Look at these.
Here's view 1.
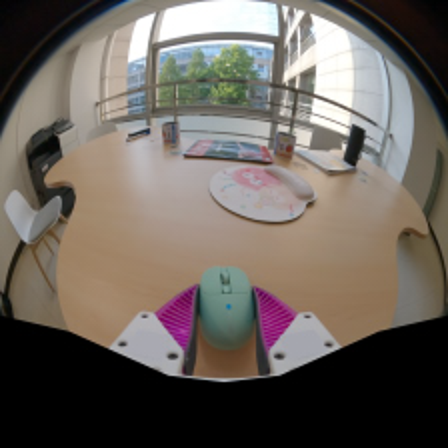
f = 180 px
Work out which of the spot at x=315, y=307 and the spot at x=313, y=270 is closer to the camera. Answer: spot at x=315, y=307
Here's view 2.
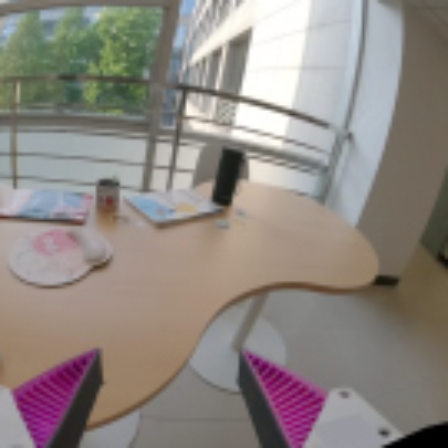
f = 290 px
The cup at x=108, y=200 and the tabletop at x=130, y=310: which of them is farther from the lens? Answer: cup
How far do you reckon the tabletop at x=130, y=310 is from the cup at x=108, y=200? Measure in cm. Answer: 41.1
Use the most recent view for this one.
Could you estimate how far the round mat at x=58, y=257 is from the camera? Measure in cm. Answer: 57.5
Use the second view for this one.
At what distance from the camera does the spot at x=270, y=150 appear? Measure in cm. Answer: 236.6
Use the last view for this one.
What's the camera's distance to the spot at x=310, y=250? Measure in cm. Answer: 94.0
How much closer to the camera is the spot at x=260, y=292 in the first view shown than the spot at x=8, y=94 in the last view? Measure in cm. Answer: 154.7
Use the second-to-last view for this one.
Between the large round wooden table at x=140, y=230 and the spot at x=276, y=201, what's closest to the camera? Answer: large round wooden table at x=140, y=230
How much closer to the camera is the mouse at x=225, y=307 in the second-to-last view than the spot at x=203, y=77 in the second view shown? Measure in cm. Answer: 192.4
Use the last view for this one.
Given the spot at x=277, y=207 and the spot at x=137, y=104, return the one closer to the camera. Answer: spot at x=277, y=207
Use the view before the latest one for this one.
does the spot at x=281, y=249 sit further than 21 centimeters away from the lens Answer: Yes
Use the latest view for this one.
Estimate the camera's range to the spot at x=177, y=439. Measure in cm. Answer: 90.9
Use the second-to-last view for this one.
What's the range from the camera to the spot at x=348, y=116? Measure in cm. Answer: 132.0
